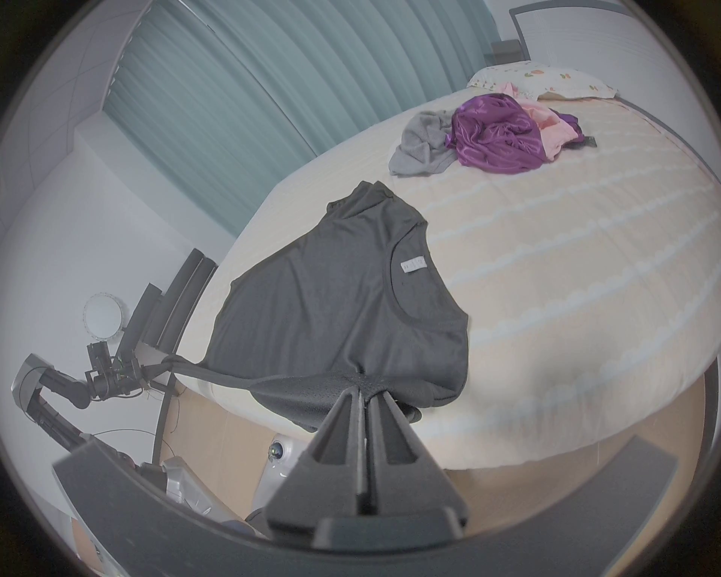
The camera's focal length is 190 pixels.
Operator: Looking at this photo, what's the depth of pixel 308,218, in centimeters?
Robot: 55.5
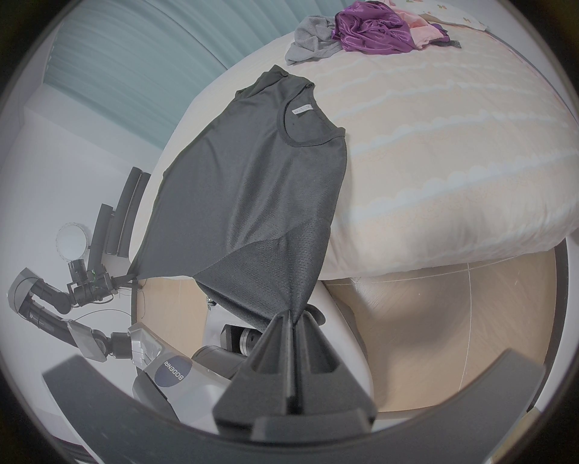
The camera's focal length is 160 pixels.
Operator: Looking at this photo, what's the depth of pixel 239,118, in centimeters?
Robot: 30.9
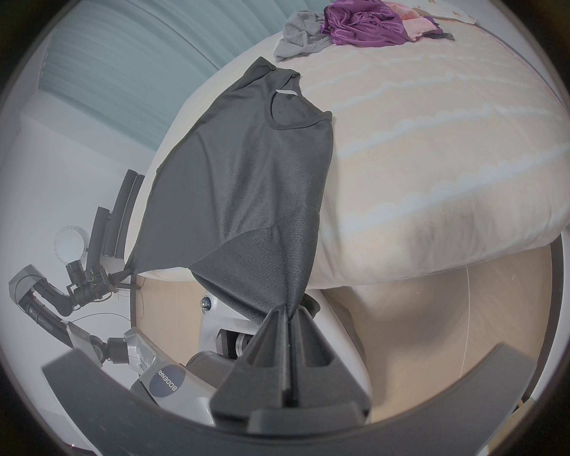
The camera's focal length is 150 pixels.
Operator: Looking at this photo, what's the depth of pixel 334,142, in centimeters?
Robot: 15.1
